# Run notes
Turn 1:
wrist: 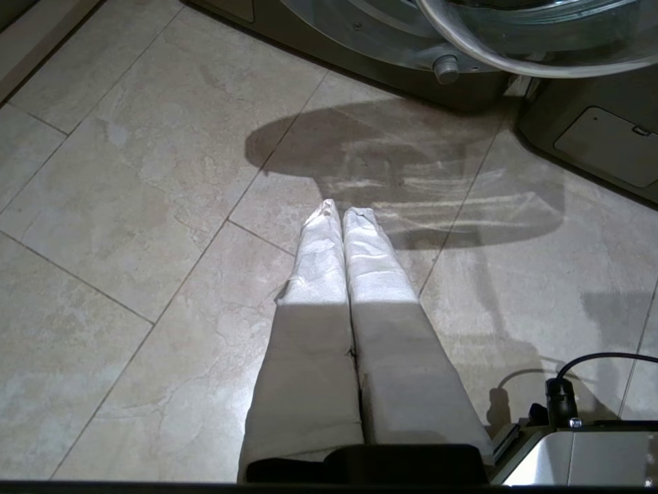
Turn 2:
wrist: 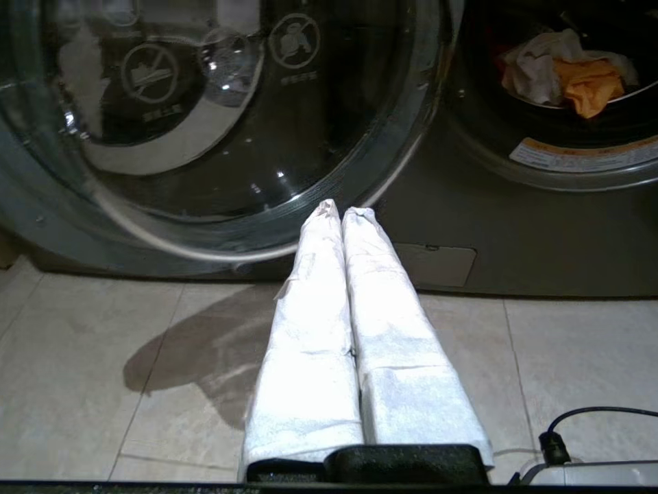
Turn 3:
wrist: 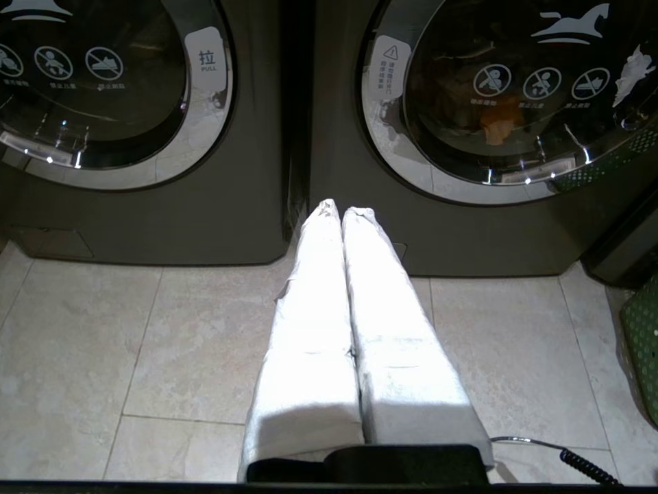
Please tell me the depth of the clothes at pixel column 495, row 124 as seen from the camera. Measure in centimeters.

Looking through the camera, the clothes at pixel column 495, row 124 is about 75.1 cm away.

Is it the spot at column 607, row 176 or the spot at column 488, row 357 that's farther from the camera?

Looking at the spot at column 607, row 176 and the spot at column 488, row 357, the one further back is the spot at column 488, row 357.

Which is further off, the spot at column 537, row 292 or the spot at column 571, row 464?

Of the spot at column 537, row 292 and the spot at column 571, row 464, the one sitting further away is the spot at column 537, row 292.

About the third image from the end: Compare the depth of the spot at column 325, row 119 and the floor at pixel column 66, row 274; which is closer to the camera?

Measured from the camera, the closer of the spot at column 325, row 119 and the floor at pixel column 66, row 274 is the floor at pixel column 66, row 274.

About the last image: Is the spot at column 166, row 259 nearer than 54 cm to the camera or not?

no

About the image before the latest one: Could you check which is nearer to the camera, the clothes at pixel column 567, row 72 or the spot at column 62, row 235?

Weighing the clothes at pixel column 567, row 72 against the spot at column 62, row 235 for camera distance, the nearer is the spot at column 62, row 235.

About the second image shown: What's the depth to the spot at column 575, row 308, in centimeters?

Measured from the camera, the spot at column 575, row 308 is 90.4 cm away.

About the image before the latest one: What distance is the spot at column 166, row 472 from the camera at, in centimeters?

The range from the camera to the spot at column 166, row 472 is 68.5 cm.

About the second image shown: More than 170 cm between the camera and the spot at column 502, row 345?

no

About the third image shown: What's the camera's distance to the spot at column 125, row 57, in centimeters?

The distance from the camera to the spot at column 125, row 57 is 63.7 cm.

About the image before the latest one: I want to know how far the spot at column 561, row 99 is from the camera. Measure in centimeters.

From where the picture was taken, the spot at column 561, row 99 is about 75.3 cm away.

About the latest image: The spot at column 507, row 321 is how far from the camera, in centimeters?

The z-distance from the camera to the spot at column 507, row 321 is 107.0 cm.

